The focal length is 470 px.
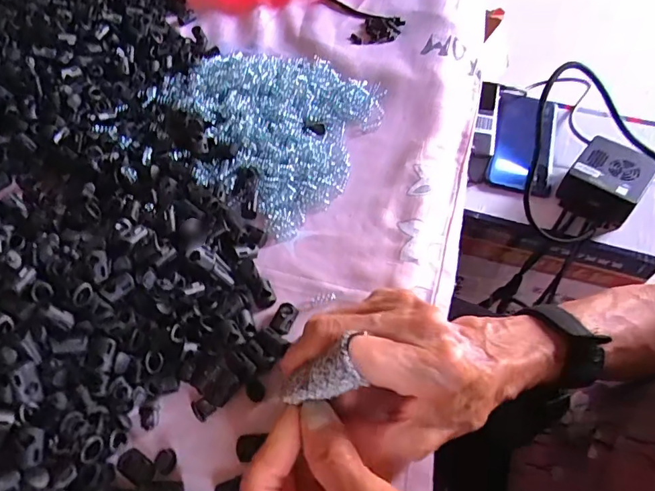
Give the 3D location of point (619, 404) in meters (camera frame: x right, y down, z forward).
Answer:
(0.202, 0.110, 0.335)

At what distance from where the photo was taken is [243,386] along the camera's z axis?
28.2cm

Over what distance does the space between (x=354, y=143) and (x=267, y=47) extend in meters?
0.17

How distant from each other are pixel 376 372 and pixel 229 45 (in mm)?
400

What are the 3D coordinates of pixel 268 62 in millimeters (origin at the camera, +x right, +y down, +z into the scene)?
(-55, -170, 430)

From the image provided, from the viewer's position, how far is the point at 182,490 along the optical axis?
0.26 m

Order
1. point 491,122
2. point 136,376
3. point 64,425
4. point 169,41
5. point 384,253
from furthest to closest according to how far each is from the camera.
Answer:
point 491,122
point 169,41
point 384,253
point 136,376
point 64,425

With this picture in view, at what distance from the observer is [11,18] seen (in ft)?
1.36

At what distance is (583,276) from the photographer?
21.89 inches

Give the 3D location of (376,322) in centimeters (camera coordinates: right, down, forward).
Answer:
(2.3, 3.7, 22.6)

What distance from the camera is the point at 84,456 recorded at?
253mm

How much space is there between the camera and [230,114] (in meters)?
0.38

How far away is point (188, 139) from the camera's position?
378 mm

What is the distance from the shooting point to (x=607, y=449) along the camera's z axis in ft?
1.04

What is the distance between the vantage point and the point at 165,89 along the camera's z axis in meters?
0.43

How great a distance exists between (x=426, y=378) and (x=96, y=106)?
371 millimetres

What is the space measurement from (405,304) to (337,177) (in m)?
0.16

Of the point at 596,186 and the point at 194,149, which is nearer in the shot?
the point at 194,149

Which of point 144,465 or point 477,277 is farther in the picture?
point 477,277

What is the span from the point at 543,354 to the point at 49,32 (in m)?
0.47

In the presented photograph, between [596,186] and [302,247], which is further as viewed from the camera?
[596,186]

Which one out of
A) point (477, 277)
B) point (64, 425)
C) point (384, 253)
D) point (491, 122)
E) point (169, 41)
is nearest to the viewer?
point (64, 425)

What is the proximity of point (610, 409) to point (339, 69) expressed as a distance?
1.160 ft
